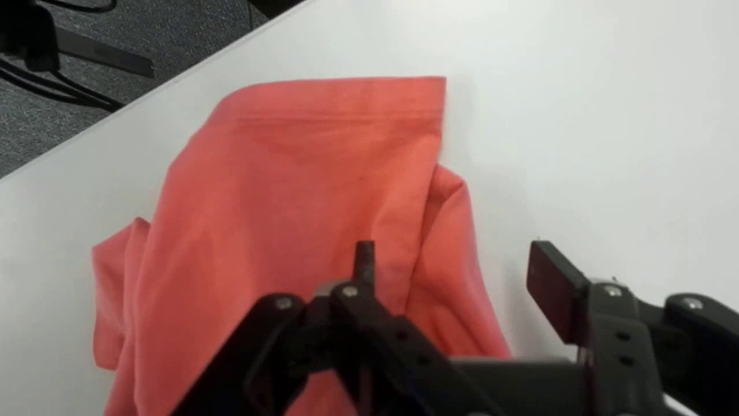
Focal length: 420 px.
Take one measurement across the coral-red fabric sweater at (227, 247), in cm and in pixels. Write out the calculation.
Physical size: about 19.5 cm
Edges: (94, 270), (470, 206)
Size in pixels = sqrt((470 - 94)^2 + (270 - 206)^2) = 381 px
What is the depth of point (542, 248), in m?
0.153
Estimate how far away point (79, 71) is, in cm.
101.7
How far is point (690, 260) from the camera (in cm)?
20.8
